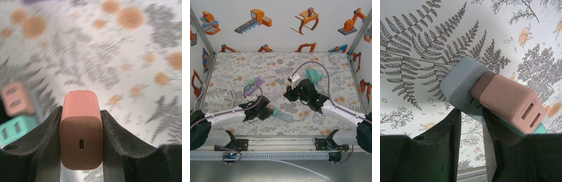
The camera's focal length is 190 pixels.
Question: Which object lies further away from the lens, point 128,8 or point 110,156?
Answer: Point 128,8

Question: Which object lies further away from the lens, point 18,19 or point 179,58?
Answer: Point 18,19

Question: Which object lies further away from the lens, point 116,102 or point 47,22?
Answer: Point 47,22

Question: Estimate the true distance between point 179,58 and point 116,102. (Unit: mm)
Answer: 119 millimeters

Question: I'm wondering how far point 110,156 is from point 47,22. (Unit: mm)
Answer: 348 millimeters

